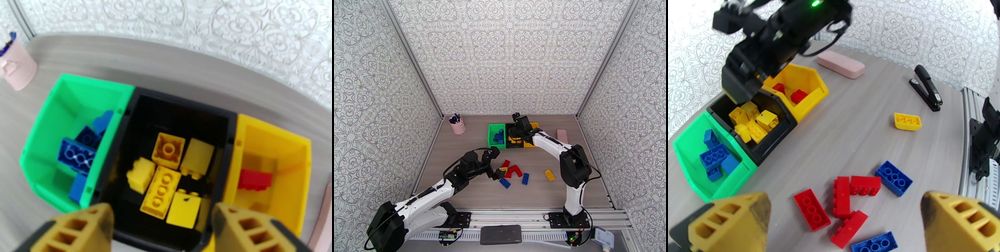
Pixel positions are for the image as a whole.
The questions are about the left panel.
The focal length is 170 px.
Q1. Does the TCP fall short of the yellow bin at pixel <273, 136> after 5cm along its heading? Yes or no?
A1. Yes.

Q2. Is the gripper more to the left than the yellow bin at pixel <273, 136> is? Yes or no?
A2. Yes.

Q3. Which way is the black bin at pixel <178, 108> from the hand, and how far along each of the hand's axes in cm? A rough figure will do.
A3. 1cm to the right, 2cm up, 12cm forward.

